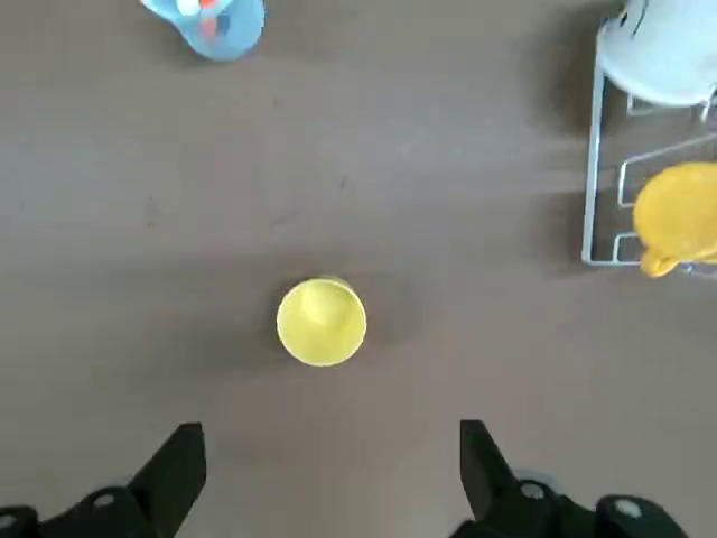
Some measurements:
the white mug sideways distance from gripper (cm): 22 to the right
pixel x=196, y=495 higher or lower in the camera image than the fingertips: lower
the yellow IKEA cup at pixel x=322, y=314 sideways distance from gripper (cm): 3 to the left
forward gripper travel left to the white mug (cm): 17
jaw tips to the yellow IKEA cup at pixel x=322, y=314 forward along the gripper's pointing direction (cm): 27
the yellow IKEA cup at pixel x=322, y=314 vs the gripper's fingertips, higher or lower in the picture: higher
